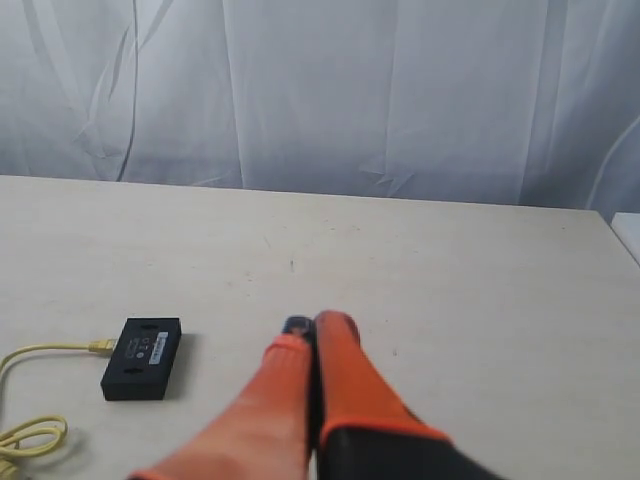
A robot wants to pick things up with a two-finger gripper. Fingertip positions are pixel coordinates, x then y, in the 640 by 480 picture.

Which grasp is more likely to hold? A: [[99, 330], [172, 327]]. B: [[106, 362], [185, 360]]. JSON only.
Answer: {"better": "B", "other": "finger_hits_object"}

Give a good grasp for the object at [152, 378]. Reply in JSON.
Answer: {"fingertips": [[107, 351], [186, 368]]}

